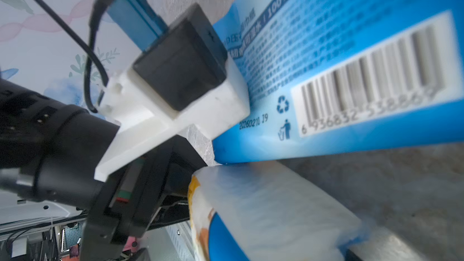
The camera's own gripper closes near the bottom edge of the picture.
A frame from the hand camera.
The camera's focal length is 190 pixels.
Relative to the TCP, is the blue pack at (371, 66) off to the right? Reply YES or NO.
YES.
